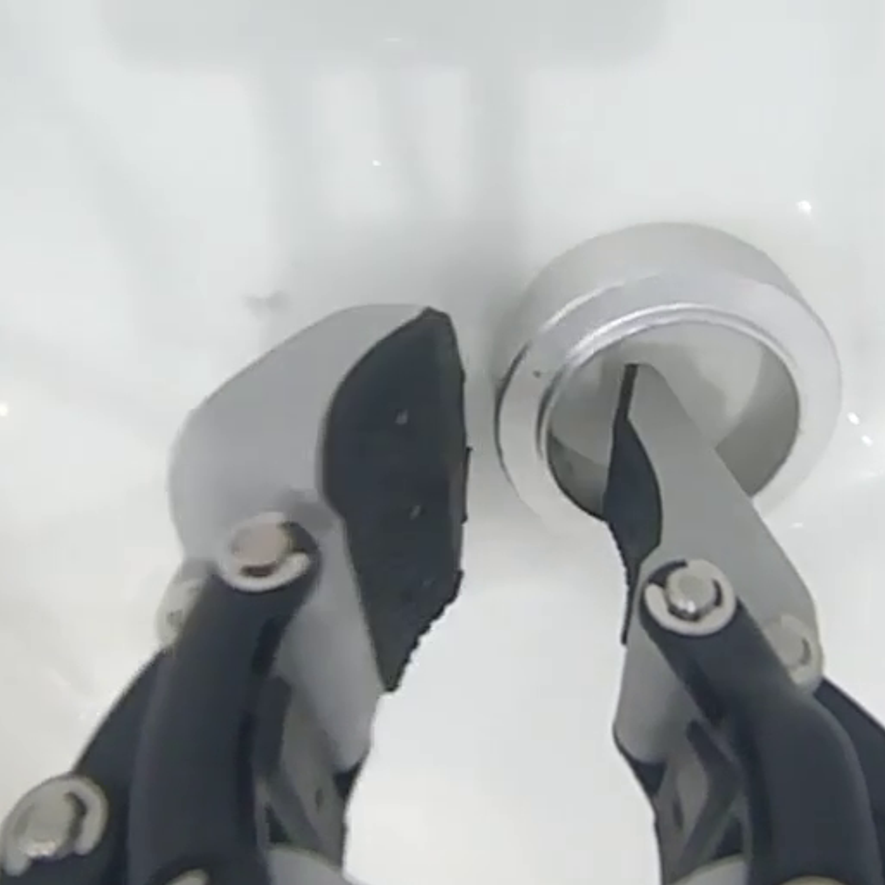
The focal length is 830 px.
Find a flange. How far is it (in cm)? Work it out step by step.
Pixel: (696, 302)
Edge pixels: (498, 387), (834, 351)
Apparent span = √((834 - 498)² + (387 - 351)²) = 338 px
Physical span ≈ 4.9 cm
Distance from the camera = focal length · physical span / apparent span = 830 · 4.9 / 338 = 12.0 cm
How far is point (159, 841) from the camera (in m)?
0.07
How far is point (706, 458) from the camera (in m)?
0.11
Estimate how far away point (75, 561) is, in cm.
14.3
